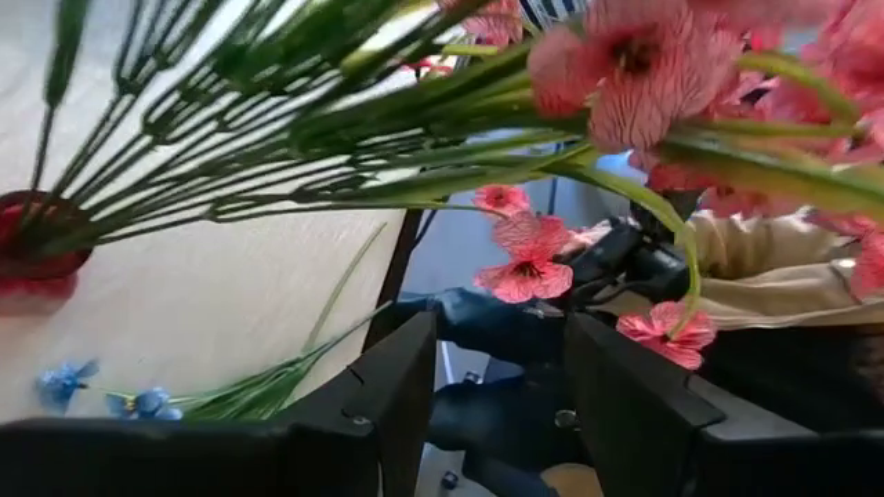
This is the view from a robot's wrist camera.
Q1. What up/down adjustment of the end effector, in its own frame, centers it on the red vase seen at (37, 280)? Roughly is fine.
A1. down 2 in

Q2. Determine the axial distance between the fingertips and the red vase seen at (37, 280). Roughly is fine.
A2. about 6 in

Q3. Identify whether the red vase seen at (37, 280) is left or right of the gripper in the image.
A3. left

